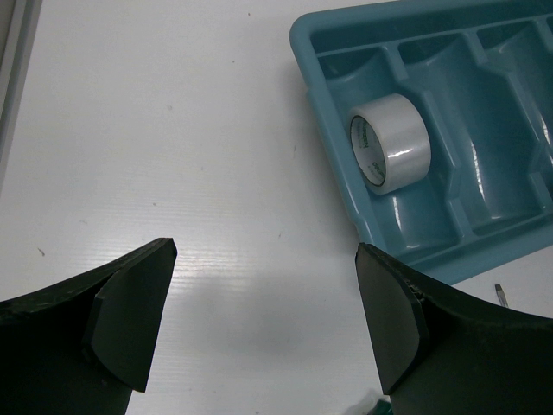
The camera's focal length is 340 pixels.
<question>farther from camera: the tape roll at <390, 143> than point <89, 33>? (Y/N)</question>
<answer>N</answer>
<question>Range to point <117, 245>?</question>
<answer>around 34.7 cm</answer>
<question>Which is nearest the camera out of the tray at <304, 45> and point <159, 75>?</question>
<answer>the tray at <304, 45></answer>
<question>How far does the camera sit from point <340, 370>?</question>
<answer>around 36.3 cm</answer>
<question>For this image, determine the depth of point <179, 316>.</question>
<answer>around 34.4 cm</answer>
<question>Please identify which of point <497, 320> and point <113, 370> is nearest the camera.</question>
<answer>point <497, 320></answer>
